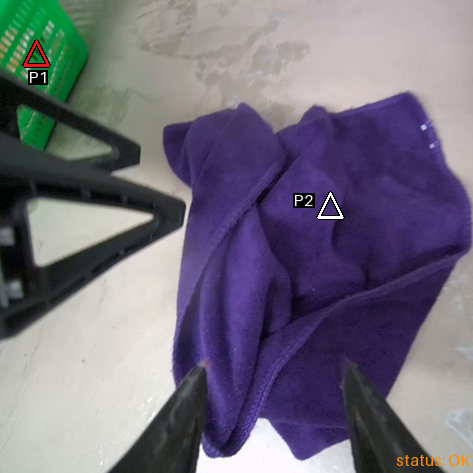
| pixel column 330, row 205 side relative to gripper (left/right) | right |
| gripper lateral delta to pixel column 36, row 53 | left: 26.0cm |
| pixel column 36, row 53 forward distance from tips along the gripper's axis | 28.8cm |
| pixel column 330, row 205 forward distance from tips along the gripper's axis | 10.1cm |
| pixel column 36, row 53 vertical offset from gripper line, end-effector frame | up: 12.1cm |
